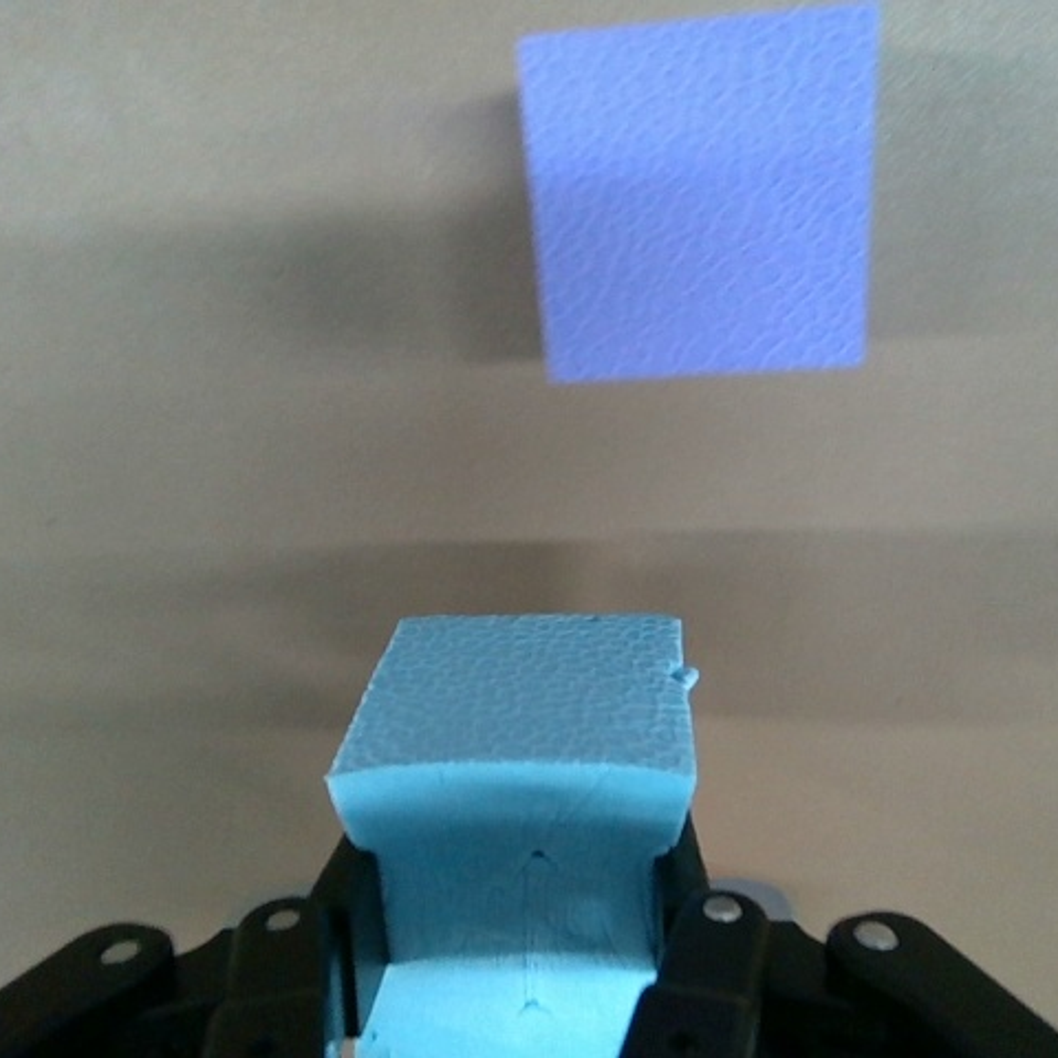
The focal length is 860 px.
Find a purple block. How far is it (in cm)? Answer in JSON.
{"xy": [704, 197], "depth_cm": 15.2}
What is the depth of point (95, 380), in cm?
24.6
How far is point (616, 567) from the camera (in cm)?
25.2
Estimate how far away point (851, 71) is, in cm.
14.2
